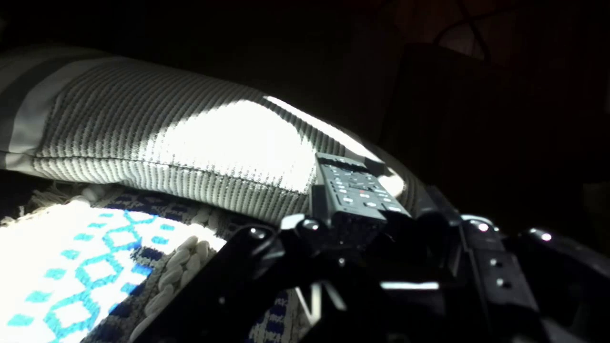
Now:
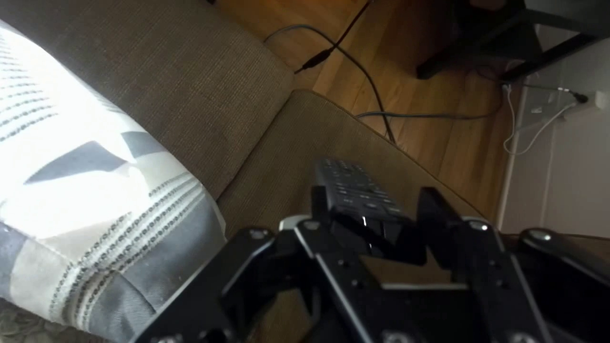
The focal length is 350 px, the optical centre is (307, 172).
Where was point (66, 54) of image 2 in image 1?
[250, 84]
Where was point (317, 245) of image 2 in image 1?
on the gripper
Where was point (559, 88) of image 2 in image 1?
out of view
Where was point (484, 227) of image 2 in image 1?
on the gripper
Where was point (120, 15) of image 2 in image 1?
[271, 41]
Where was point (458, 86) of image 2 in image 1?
out of view
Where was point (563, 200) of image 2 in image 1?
out of view
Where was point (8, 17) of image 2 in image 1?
[209, 71]
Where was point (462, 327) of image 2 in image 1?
on the gripper
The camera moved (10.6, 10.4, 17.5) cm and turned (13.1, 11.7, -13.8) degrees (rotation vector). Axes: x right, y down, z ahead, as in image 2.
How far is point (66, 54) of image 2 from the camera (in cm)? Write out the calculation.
Same point in image 1: (250, 84)
Lens distortion: small
With the camera's turn undone = (250, 84) rotated by (-13.1, -11.7, 13.8) degrees = (191, 143)
Disparity in x = 191 - 66 = 125 px
Pixels from centre = 191 - 307 = -116 px
Depth = (focal length × move right - pixels from centre × move ahead) / disparity = (350 × 10.6 - (-116) × 17.5) / 125 = (3710 - (-2030)) / 125 = 5740 / 125 = 45.9 cm
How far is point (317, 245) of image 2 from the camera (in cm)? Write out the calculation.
Same point in image 1: it moves with the camera, so can't triangulate
Estimated depth ≈ 11.1 cm
